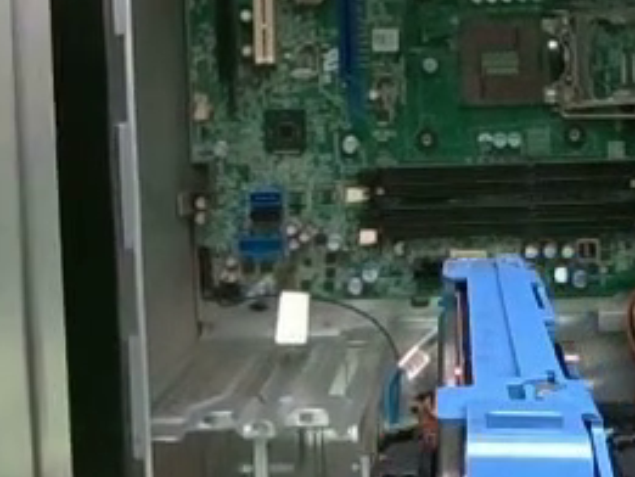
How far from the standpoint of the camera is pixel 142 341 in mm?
360

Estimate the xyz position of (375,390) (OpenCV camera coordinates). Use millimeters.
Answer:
(27, 66, 433)

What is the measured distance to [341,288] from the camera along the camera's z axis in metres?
0.501

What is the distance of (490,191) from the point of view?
0.477m

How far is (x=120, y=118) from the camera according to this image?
34.9cm

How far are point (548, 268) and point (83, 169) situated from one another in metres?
0.241

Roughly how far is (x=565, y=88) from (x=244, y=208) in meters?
0.174

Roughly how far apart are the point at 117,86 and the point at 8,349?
25.2cm

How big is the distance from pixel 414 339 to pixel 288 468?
0.478 feet

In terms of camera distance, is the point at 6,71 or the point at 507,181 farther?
the point at 6,71

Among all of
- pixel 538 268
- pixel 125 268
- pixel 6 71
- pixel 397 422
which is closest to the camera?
pixel 125 268

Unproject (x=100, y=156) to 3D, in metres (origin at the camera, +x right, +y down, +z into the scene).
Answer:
(-0.075, -0.029, 0.347)

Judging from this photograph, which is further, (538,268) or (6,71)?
(6,71)

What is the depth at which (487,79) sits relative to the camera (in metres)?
0.472

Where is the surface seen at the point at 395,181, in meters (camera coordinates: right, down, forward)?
(0.039, -0.029, 0.483)

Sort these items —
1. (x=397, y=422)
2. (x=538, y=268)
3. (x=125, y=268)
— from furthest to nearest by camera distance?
(x=538, y=268) > (x=397, y=422) > (x=125, y=268)

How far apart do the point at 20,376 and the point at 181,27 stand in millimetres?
210

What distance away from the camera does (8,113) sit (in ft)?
1.745

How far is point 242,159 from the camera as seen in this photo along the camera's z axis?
0.498 meters

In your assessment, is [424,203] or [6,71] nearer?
[424,203]

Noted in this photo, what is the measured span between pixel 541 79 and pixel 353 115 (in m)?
0.096

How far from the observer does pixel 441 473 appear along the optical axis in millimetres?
141

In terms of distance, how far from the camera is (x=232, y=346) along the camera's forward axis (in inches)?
19.78
